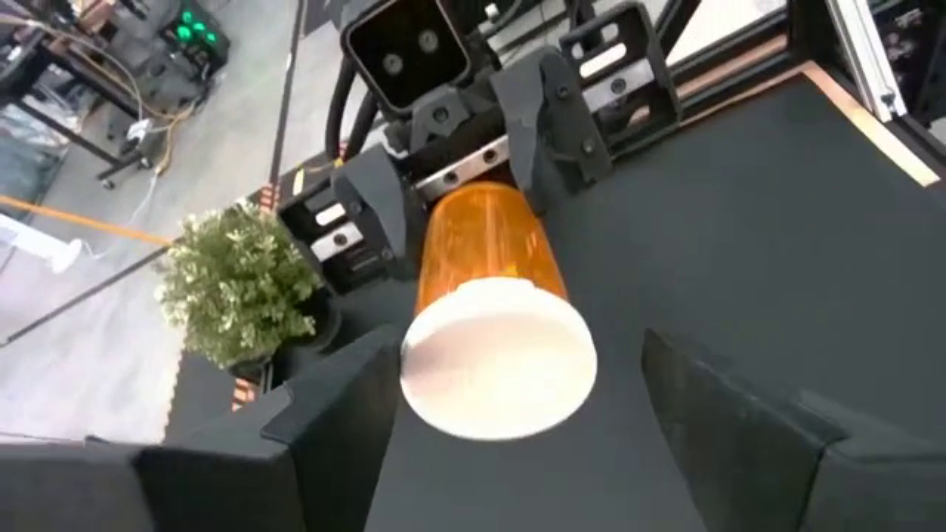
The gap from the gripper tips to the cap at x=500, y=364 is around 5 mm.
